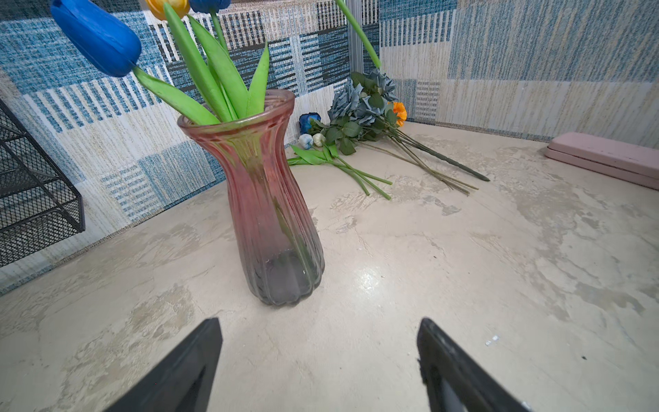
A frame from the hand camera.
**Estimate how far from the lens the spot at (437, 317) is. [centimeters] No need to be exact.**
about 25 cm

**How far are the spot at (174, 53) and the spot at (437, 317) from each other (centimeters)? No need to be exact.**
about 62 cm

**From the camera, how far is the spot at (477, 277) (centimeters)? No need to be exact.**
about 28 cm

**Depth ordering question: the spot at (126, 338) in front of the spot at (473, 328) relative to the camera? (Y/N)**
N

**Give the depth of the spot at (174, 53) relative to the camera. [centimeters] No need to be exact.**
about 47 cm

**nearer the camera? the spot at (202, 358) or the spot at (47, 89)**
the spot at (202, 358)

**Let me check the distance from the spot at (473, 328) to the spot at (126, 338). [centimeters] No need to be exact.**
about 40 cm

